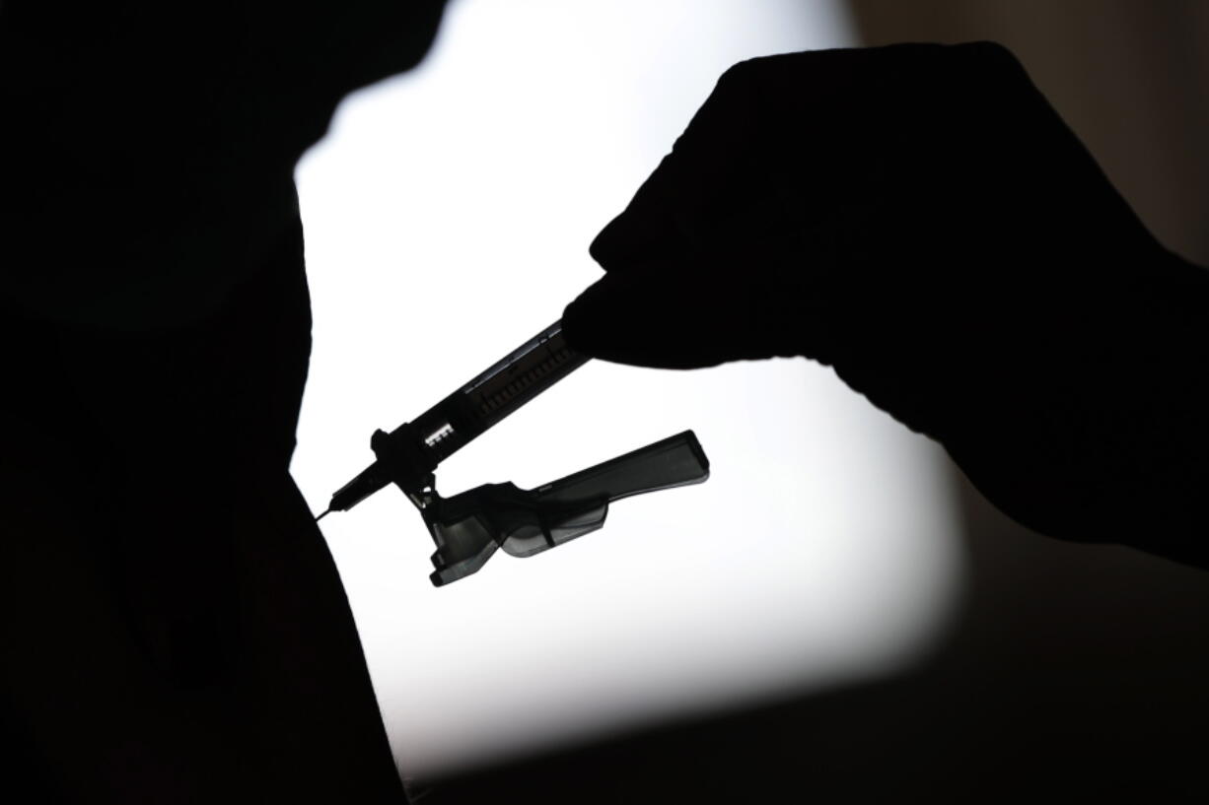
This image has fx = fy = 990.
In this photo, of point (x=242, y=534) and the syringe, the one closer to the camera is point (x=242, y=534).
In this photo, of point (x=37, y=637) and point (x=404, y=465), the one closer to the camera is point (x=37, y=637).
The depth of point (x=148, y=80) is 7 inches.
